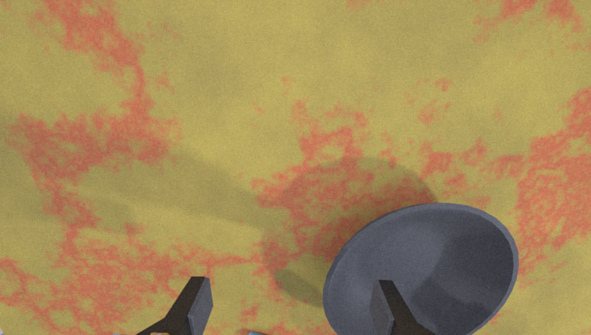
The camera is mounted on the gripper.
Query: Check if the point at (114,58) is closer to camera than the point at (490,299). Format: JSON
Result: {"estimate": true}
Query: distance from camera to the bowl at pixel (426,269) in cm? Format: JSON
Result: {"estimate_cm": 15.9}
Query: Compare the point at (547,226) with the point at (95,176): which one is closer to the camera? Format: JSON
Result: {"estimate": "point at (95,176)"}
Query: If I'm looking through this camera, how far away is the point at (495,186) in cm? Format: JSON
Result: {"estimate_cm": 14.5}
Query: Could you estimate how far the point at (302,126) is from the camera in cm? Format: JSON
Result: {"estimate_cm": 12.7}
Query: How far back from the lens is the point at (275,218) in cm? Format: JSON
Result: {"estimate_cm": 14.5}
